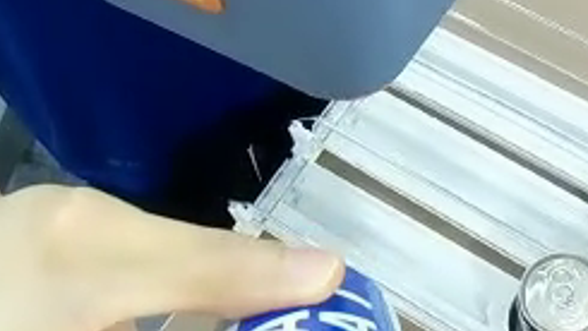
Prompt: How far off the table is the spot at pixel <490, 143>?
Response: It's 0.0 cm up.

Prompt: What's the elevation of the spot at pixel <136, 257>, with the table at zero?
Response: Its height is 41.2 cm.

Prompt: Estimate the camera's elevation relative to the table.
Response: It's 59.8 cm up.

